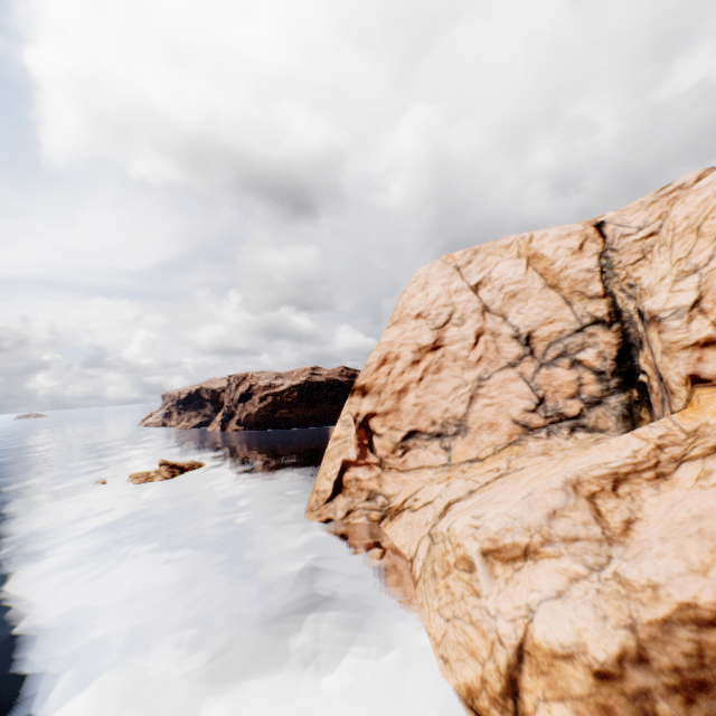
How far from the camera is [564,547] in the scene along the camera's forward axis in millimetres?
13508

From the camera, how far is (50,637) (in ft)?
58.3

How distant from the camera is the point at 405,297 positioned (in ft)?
154

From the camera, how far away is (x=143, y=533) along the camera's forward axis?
3020cm

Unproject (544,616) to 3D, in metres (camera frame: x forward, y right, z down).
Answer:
(11.85, 6.17, 8.57)

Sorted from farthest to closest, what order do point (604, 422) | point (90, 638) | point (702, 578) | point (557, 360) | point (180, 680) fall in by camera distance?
point (557, 360)
point (604, 422)
point (90, 638)
point (180, 680)
point (702, 578)

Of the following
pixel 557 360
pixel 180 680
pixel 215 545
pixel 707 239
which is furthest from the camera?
pixel 557 360

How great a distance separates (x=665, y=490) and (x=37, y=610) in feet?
105

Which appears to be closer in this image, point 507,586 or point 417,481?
point 507,586

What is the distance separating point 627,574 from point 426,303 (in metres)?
35.9

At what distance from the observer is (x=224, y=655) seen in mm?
15859

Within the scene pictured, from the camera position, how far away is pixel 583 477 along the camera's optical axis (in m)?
16.0

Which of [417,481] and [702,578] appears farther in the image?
[417,481]

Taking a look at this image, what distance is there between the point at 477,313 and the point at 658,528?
29866 mm

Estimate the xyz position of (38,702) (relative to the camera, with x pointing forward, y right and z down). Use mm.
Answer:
(14039, -12525, 13491)

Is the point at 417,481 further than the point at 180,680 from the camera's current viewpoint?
Yes

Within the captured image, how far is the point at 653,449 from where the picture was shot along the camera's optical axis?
1631 cm

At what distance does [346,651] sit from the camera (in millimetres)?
15570

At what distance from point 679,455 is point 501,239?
34.1 meters

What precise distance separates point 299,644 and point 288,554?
8.92 m

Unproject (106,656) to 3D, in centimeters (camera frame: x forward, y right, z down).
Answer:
(1625, -1140, 1353)

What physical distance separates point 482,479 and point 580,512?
35.3 ft

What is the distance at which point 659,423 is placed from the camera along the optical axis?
1722 centimetres
